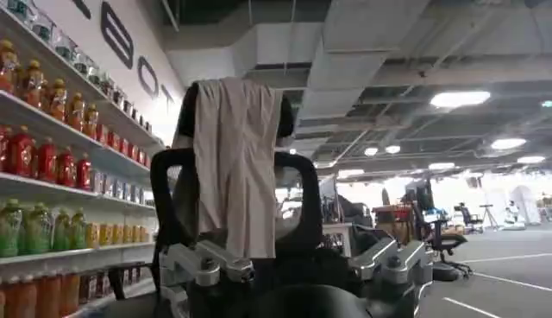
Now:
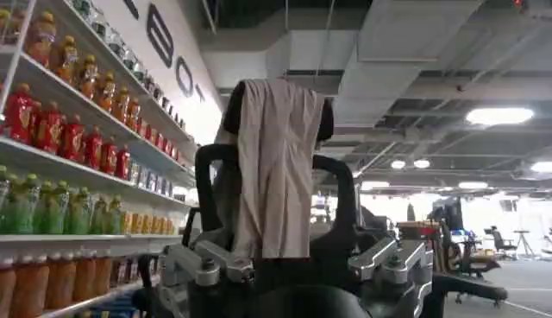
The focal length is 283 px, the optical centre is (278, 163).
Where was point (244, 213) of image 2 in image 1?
[203, 217]
